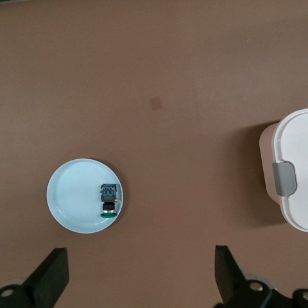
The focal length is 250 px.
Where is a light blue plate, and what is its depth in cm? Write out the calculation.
Pixel: (74, 193)
Opposite edges: (46, 195), (122, 195)
Size in the image = 122 - 46 = 76 px
Real size ≈ 18.4 cm
Distance = focal length · real size / size in the image = 250 · 18.4 / 76 = 60.5 cm
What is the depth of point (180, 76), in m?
0.590
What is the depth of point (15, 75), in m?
0.590
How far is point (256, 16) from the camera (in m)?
0.578
